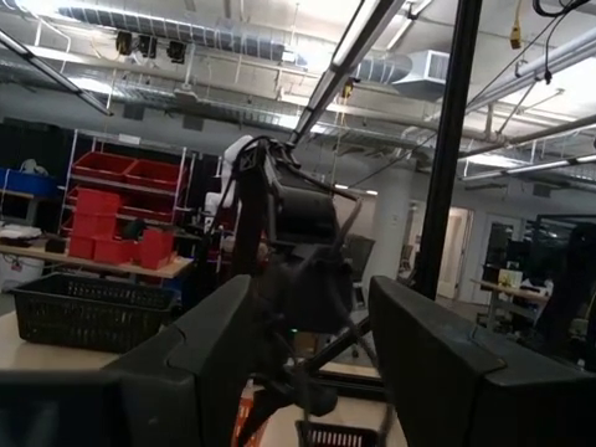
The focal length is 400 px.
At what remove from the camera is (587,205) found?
5370 millimetres

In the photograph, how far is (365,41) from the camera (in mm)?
2712

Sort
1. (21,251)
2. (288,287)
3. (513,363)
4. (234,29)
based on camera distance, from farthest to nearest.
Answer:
(234,29)
(21,251)
(288,287)
(513,363)

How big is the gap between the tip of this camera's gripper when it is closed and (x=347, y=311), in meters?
0.265

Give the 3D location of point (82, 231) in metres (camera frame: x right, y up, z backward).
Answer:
(-1.269, -0.048, -2.300)

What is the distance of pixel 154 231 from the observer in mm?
2429

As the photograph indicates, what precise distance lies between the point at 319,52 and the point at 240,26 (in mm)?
736

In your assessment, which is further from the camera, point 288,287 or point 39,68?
point 39,68

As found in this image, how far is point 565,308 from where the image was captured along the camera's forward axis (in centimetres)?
85.2

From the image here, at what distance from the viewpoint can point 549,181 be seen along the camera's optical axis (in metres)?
5.432

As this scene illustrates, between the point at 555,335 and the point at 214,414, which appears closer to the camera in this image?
the point at 214,414

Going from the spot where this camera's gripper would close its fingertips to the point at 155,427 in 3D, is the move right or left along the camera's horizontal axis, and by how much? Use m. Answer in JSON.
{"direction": "left", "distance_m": 0.020}

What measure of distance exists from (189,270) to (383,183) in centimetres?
320.5

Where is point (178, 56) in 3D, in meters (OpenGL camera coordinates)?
(-1.292, 1.794, -4.265)

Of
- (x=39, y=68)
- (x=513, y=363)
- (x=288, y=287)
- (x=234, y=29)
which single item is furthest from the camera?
(x=39, y=68)

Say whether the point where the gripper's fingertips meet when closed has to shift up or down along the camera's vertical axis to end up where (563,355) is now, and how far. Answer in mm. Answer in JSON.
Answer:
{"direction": "down", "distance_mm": 250}

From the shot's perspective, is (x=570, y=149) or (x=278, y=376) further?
(x=570, y=149)

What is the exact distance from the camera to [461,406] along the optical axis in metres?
0.066

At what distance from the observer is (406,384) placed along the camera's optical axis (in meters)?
0.085

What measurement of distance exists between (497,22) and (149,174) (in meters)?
3.020

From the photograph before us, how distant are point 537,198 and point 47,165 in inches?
245.75

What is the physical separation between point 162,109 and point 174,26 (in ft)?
5.809

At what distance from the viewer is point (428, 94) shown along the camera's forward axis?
150.64 inches

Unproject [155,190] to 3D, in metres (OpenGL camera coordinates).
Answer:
(-1.264, 0.291, -3.510)

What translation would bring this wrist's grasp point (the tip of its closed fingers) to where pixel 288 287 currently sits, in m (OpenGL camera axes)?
(-0.014, -0.037, -0.248)

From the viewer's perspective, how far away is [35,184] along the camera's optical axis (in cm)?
464.7

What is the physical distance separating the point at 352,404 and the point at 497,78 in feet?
11.913
